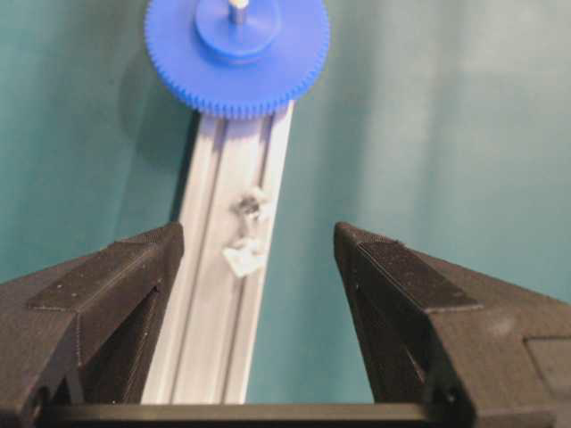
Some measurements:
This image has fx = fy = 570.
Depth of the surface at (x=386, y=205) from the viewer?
I'd estimate 40.5cm.
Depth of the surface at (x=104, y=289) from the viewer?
I'd estimate 10.4cm.
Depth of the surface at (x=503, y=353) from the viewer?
I'd estimate 8.9cm.
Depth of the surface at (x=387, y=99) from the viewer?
I'd estimate 42.7cm.
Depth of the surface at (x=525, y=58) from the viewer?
I'd estimate 44.3cm.
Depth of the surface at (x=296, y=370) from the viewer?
I'd estimate 37.1cm.
